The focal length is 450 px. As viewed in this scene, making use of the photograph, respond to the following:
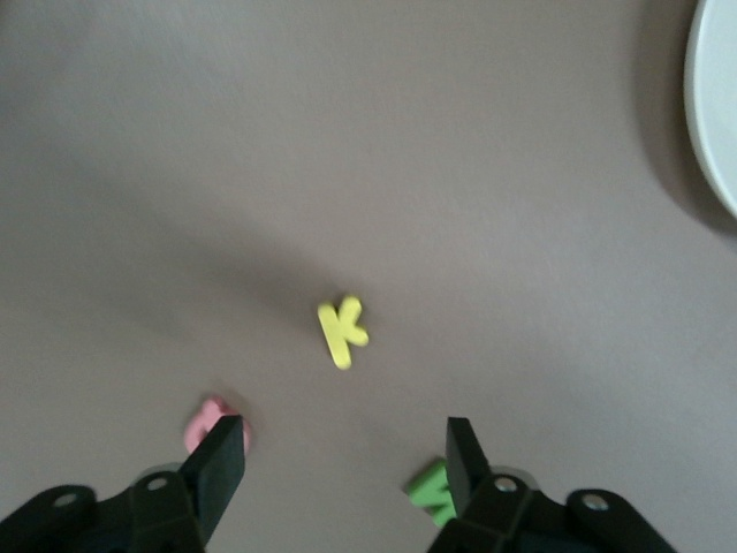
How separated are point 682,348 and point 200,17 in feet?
0.99

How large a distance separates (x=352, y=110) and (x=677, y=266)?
0.625 ft

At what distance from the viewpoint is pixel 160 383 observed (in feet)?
0.78

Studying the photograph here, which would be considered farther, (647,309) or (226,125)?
(647,309)

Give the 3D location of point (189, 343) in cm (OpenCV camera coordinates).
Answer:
(-9.6, 3.3, 23.3)

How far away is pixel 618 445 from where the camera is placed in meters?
0.26

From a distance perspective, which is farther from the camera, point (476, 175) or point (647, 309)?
point (647, 309)

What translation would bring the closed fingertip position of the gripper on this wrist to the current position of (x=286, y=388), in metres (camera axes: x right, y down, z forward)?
(-0.036, -0.004, 0.077)

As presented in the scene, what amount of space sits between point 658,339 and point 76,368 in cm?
31.5

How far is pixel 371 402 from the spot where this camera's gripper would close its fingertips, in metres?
0.08

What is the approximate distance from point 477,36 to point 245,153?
0.12m

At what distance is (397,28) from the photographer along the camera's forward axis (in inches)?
8.06

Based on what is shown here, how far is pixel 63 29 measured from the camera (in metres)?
0.20

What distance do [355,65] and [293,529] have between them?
25.5 centimetres

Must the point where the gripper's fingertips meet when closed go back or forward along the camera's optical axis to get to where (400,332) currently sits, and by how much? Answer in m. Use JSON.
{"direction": "forward", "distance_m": 0.074}

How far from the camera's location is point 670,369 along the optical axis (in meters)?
0.25

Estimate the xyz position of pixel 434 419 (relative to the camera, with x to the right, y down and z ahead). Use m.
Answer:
(0.035, 0.078, 0.250)

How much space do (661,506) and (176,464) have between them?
290 millimetres

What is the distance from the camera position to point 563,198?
227 mm

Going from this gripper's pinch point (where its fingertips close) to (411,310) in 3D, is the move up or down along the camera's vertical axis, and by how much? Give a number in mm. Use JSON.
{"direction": "up", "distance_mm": 47}

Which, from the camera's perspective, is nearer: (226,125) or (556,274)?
(226,125)

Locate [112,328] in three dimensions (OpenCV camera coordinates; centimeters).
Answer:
(-13.4, 2.5, 22.9)

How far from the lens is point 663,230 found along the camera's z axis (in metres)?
0.23

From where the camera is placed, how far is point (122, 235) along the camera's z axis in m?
0.22

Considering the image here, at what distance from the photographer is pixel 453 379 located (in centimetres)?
24.6
